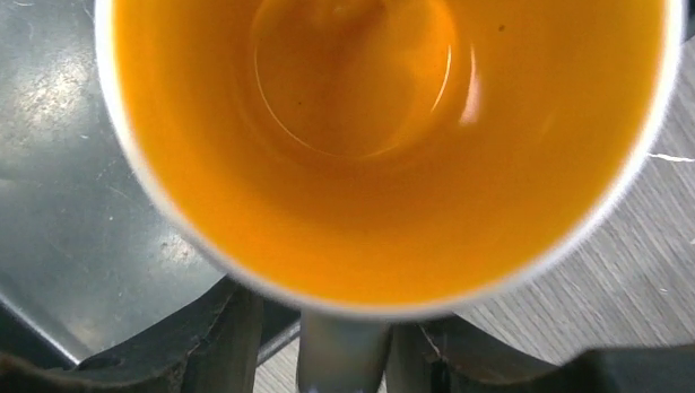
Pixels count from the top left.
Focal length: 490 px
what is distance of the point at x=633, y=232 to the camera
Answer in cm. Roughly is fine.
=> 21 centimetres.
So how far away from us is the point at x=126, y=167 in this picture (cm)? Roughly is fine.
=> Around 20 centimetres.
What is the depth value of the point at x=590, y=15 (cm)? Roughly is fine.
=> The camera is 9 centimetres from the point at x=590, y=15.
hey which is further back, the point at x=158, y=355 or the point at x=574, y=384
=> That would be the point at x=158, y=355.
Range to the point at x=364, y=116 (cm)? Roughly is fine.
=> Looks like 16 centimetres.
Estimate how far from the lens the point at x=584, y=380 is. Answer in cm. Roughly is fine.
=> Roughly 3 centimetres from the viewpoint.
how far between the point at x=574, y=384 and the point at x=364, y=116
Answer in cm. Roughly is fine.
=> approx 13 centimetres
